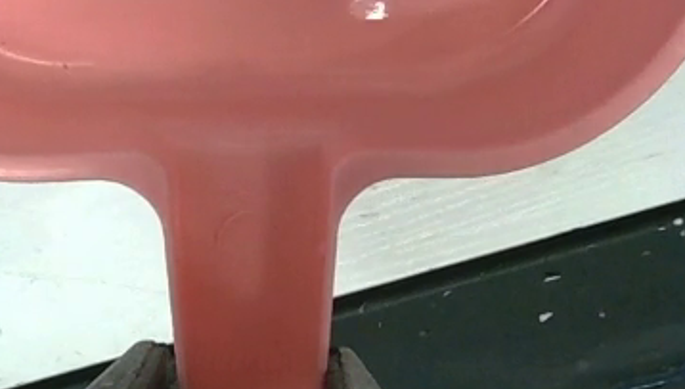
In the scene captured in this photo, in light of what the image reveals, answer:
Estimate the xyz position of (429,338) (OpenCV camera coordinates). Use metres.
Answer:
(0.026, 0.044, 0.252)

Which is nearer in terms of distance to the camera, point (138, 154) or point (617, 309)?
point (138, 154)

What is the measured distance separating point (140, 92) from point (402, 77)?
0.149 feet

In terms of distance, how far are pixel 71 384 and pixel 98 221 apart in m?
0.067

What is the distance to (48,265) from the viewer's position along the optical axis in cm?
23.0

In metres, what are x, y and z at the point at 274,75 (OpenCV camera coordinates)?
(-0.012, -0.021, 0.147)

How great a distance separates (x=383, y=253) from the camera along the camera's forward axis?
0.235 m

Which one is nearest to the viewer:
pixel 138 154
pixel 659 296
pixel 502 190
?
pixel 138 154

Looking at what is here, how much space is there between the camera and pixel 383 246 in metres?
0.233

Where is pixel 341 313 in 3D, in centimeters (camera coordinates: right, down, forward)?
(-0.1, 3.6, 24.7)

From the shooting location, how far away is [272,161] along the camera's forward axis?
0.127 meters

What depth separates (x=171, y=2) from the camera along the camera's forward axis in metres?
0.146

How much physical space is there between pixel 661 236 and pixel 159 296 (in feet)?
0.468

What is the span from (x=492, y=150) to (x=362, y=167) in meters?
0.020

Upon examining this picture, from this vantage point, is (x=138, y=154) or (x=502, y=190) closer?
(x=138, y=154)

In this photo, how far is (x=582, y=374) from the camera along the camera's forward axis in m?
0.263

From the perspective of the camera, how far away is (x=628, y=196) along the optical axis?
228 millimetres

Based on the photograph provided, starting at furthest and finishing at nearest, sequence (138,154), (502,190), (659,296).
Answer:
1. (659,296)
2. (502,190)
3. (138,154)

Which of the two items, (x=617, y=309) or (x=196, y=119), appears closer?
(x=196, y=119)

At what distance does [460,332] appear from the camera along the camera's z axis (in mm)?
252

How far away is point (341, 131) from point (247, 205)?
0.063ft

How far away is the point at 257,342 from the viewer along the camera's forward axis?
130 millimetres

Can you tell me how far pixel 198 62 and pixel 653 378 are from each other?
0.189 meters
